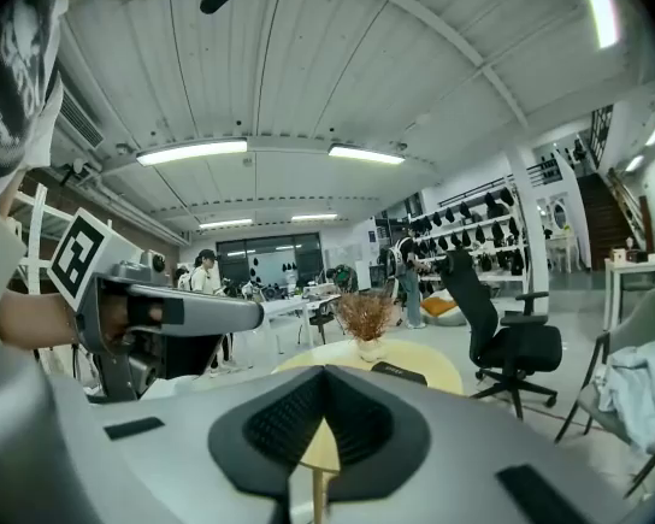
Q: Say the depth of the spot at (430, 234). In feet, please. Round it. Digits only.
A: 10
Q: Which is more close to camera, the spot at (387, 170) or the spot at (278, 352)?
A: spot at (278, 352)
Q: Find which of the spot at (394, 162) and the spot at (204, 384) lies farther from the camera.
A: spot at (394, 162)
Q: Check: the spot at (219, 165) nearer than 20 feet to camera? (yes/no)
A: yes
Q: What's the range from the camera to the spot at (208, 145)? In feet, please. Round it. Digits only.
A: 5
Q: how far between the spot at (204, 384) and the spot at (387, 170)
In feet, please. Round it. Digits only.
A: 14
